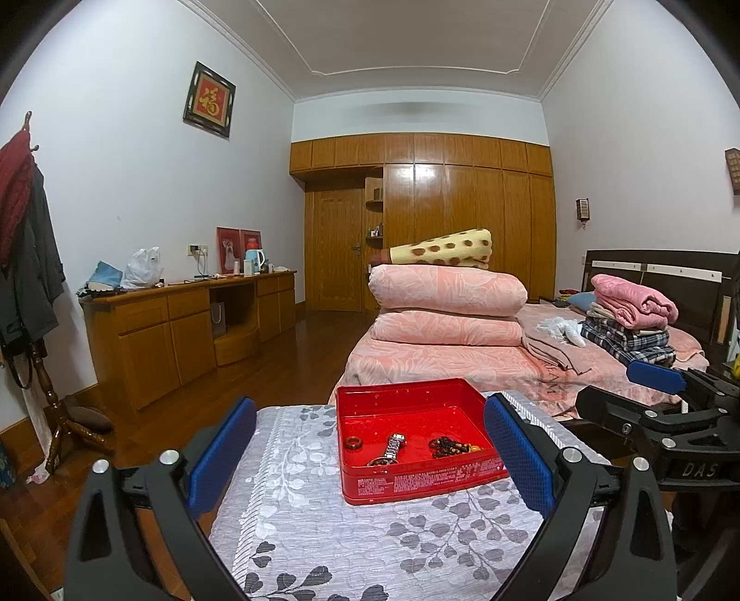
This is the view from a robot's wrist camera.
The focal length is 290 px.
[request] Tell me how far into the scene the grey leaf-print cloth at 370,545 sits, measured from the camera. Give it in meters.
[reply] Roughly 0.235 meters.
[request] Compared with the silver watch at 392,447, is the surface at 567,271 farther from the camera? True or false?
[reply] true
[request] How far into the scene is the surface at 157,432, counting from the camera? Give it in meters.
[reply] 1.030 meters from the camera.
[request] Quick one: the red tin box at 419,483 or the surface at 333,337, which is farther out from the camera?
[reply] That's the surface at 333,337.
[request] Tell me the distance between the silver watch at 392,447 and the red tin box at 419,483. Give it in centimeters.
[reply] 10.4 centimeters or so.
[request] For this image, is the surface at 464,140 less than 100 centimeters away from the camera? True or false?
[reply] false
